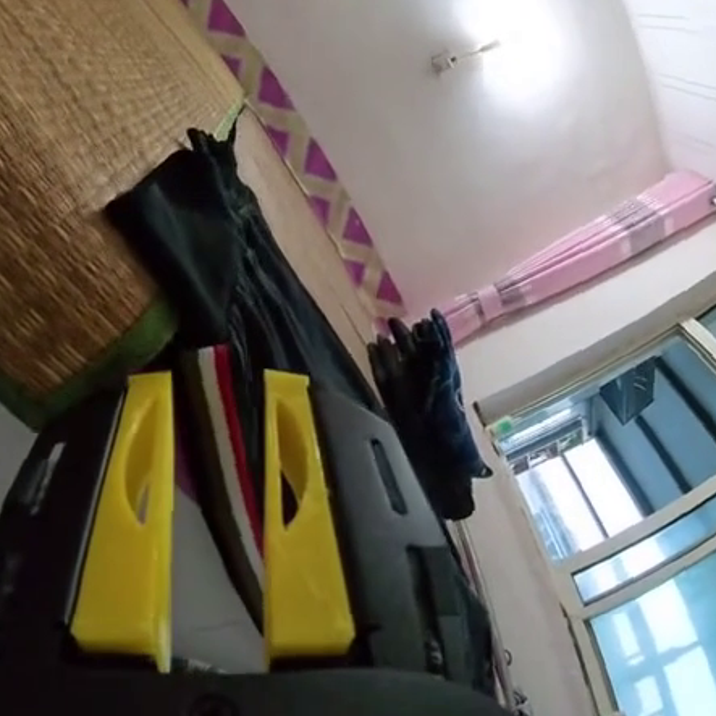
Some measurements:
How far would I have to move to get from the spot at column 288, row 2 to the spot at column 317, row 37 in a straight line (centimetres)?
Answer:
22.6
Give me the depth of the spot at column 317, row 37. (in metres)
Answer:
1.930
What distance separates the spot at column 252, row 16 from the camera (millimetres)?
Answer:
1804
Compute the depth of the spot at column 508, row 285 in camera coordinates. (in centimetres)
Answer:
262.7
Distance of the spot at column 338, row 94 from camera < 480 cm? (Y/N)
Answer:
Y
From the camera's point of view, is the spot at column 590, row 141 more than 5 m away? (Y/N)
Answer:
N
